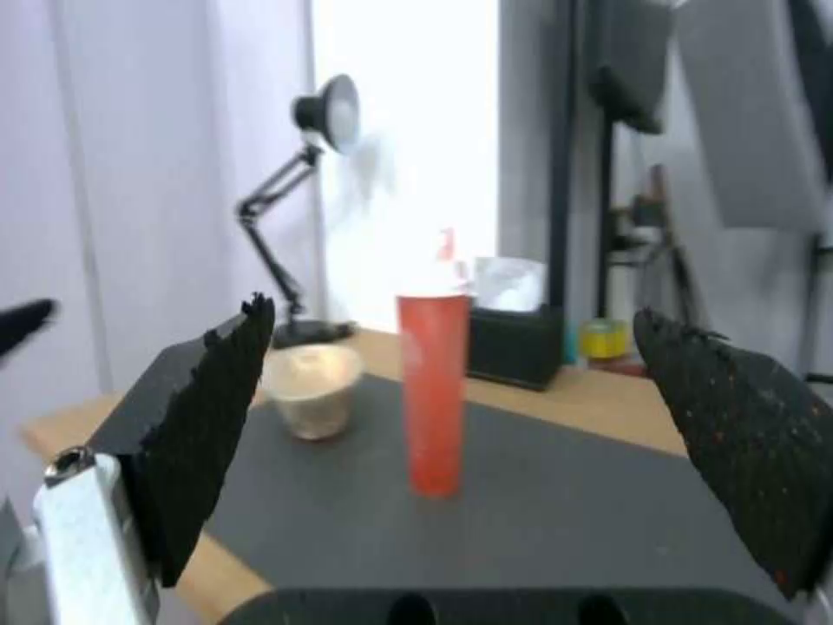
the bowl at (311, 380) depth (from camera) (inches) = 27.0
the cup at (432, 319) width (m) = 0.064
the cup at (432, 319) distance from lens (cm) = 42.4
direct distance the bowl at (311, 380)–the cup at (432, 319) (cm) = 33.2
